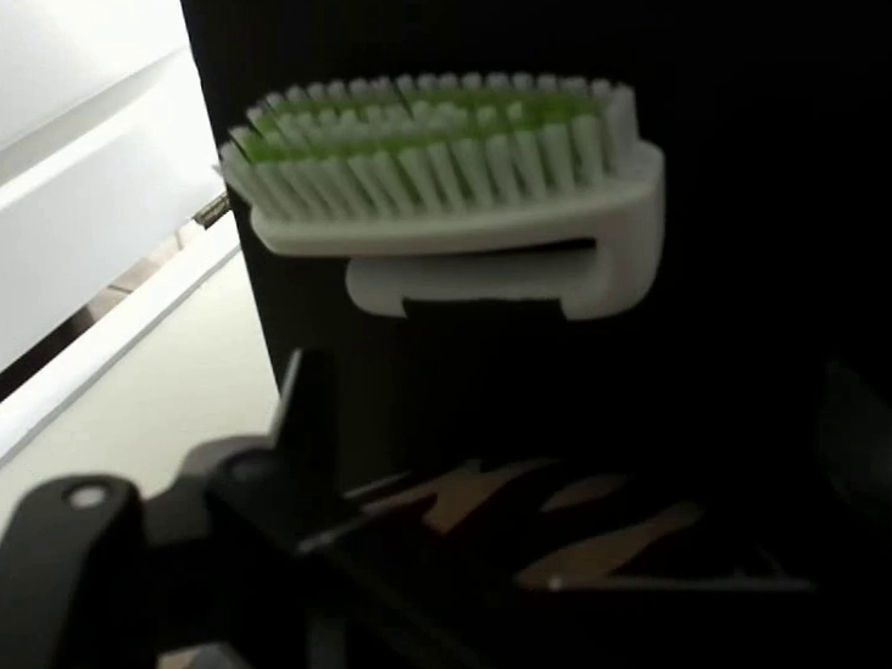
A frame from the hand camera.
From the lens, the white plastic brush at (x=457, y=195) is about 20 centimetres away.
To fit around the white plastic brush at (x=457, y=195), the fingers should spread 6 centimetres.
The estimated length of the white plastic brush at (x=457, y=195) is 10 centimetres.
